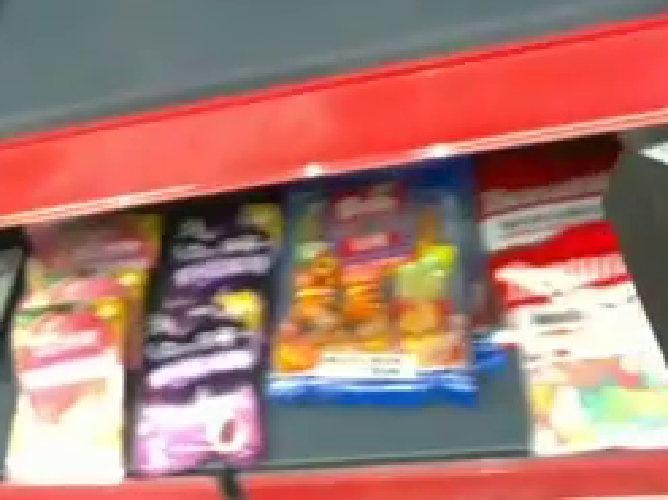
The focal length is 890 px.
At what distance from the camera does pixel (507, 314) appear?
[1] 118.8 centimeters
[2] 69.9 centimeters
2
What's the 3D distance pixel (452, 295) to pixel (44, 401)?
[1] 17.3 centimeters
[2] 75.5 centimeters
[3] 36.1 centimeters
3
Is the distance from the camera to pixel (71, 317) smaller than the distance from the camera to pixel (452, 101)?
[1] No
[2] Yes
1
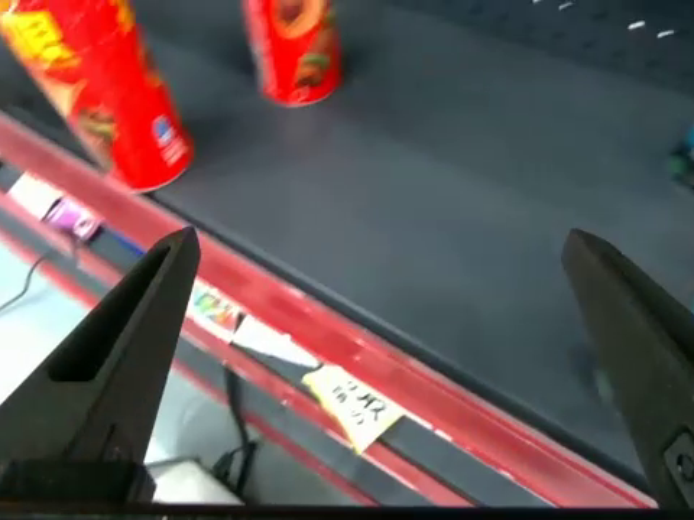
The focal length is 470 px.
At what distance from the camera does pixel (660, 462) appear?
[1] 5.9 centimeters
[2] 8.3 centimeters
2
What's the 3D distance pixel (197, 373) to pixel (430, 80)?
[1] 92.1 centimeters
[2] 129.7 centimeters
1
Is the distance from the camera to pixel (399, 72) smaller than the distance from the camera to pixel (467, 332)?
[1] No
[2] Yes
1
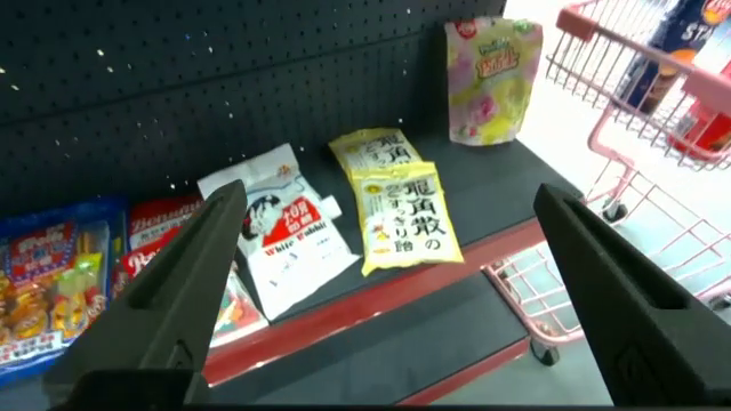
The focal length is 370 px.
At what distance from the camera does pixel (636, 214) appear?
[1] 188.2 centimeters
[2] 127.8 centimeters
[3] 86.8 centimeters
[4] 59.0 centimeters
2
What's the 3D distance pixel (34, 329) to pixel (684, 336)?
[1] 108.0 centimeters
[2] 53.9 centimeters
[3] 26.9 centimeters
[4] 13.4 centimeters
2
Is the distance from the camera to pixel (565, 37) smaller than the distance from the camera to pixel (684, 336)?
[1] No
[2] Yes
1
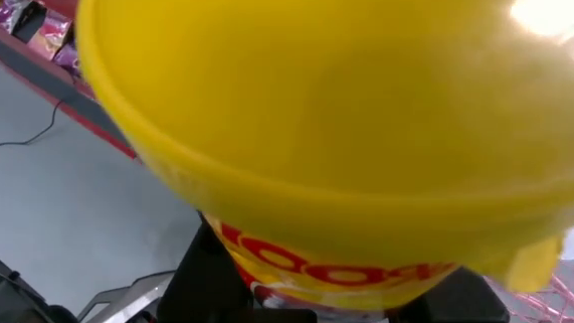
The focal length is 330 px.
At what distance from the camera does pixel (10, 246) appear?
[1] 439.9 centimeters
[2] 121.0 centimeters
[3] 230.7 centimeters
2
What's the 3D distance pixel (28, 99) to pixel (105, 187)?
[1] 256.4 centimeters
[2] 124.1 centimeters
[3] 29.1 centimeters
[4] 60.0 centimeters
4
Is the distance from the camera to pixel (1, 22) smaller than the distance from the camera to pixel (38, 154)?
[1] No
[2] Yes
2
